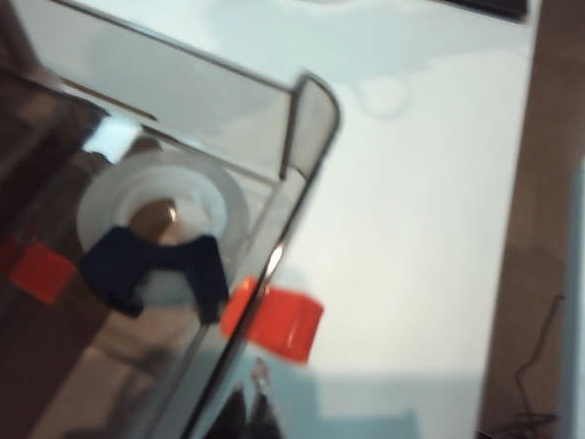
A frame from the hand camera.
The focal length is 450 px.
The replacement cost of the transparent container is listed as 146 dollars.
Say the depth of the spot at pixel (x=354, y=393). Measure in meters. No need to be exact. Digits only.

0.27

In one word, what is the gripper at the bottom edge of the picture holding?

Nothing

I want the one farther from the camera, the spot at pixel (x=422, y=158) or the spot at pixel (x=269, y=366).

spot at pixel (x=422, y=158)

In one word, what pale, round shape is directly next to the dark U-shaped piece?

Ring

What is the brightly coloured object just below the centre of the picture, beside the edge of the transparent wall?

It is a red, block-like piece.

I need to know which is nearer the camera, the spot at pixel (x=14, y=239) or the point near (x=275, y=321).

point near (x=275, y=321)

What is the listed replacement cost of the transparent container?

The listed replacement cost is 146 dollars.

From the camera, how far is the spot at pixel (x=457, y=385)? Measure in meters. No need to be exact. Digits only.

0.27

